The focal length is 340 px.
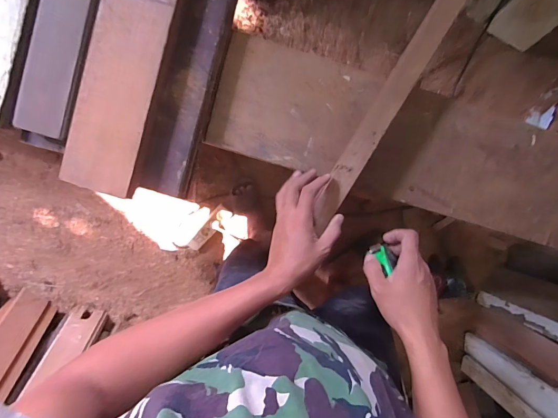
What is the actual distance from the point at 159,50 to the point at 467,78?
1049 mm

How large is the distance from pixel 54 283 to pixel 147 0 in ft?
4.042

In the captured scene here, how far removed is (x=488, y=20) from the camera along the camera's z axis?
104.4 centimetres

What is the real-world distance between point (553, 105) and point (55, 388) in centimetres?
151.4

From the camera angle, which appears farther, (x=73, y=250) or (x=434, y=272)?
(x=73, y=250)

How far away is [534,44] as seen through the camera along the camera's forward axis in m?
1.054

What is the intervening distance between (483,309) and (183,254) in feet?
4.004

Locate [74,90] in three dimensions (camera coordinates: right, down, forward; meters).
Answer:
(-0.312, -0.183, 0.548)

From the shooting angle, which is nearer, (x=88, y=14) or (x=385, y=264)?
(x=385, y=264)

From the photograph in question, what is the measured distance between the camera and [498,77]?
1.108 m

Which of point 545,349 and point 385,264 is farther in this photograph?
point 545,349

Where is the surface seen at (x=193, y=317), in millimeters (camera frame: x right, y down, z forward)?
(-104, 134, 427)

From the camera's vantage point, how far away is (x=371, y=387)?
0.348 m

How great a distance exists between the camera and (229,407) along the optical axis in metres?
0.270

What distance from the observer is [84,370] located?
0.353 m

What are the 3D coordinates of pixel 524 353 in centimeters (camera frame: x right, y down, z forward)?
(88.6, 52.1, 114.0)

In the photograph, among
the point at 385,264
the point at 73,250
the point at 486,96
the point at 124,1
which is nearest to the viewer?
the point at 385,264

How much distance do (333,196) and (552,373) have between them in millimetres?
1123

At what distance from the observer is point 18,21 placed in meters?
0.539

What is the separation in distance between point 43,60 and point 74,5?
97 mm

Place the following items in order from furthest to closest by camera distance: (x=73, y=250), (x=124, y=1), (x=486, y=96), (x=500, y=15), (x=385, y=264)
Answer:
(x=73, y=250)
(x=486, y=96)
(x=500, y=15)
(x=124, y=1)
(x=385, y=264)

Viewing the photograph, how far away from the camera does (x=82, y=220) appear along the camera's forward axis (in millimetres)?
1349

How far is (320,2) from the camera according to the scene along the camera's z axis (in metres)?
1.050
